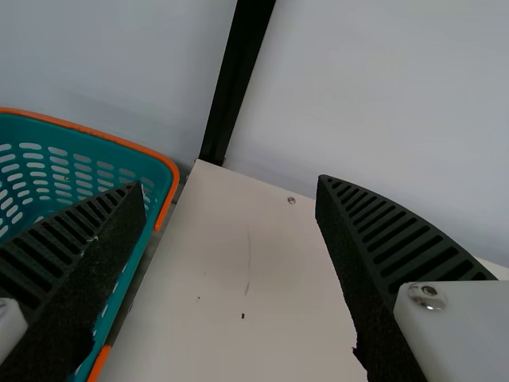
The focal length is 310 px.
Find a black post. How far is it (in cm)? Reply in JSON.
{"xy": [238, 71], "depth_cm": 43.4}
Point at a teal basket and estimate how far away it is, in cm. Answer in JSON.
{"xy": [100, 137], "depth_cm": 46.8}
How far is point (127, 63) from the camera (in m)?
0.493
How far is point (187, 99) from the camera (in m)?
0.520
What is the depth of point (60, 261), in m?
0.085
